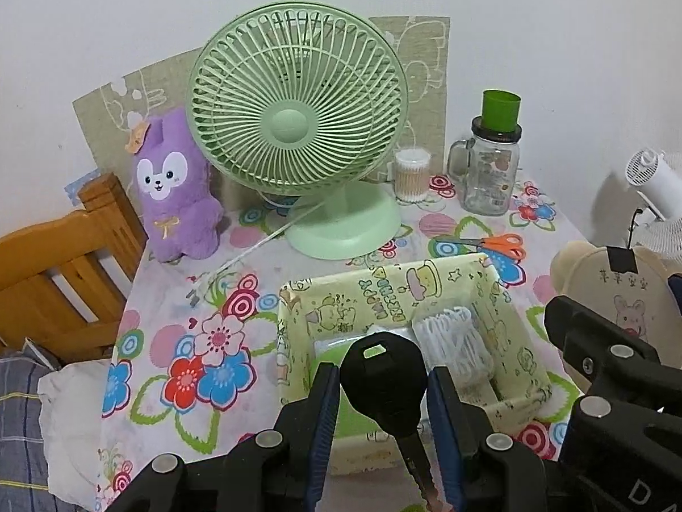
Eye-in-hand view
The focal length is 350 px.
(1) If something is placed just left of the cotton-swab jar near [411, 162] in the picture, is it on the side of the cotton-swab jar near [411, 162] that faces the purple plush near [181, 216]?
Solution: Yes
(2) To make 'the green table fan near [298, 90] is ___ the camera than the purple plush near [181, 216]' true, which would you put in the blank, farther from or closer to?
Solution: Closer to
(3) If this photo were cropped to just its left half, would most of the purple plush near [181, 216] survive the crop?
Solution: Yes
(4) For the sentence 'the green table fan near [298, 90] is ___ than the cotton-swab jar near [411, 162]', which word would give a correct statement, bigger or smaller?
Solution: Bigger
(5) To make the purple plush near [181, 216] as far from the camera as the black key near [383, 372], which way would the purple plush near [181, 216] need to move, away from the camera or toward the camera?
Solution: Toward the camera
